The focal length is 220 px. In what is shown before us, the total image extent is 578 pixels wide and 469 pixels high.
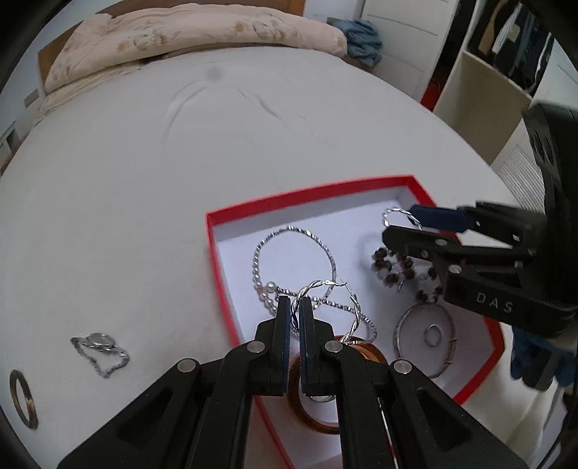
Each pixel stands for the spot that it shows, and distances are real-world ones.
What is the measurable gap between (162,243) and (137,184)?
10.1cm

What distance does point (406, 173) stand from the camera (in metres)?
0.279

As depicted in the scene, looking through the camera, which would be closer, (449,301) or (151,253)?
(449,301)

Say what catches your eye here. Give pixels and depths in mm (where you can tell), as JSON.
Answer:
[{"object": "twisted silver hoop", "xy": [352, 310]}, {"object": "red box", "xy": [211, 227], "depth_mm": 158}, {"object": "crumpled silver chain", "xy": [99, 352]}, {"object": "amber bangle", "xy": [313, 423]}, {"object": "dark brown bangle", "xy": [22, 397]}, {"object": "long silver chain", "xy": [289, 260]}]

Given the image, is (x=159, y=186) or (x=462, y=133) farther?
(x=462, y=133)

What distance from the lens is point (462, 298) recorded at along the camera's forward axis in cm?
8.5

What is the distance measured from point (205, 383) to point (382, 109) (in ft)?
1.820

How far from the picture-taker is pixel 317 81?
1.493 ft

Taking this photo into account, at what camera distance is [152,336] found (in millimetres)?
133

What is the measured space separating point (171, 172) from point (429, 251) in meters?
0.264

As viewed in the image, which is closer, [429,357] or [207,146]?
[429,357]

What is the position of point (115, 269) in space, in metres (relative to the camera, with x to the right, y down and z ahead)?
(-0.163, 0.022, 0.153)

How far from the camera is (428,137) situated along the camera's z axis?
37.9cm

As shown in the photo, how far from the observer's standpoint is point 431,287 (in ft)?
0.567

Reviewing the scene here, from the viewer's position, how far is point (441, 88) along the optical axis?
0.893 m

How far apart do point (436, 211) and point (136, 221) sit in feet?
0.907

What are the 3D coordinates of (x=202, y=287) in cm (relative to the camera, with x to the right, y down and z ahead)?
(-7.1, 3.3, 16.0)

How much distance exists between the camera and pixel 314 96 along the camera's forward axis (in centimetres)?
38.7
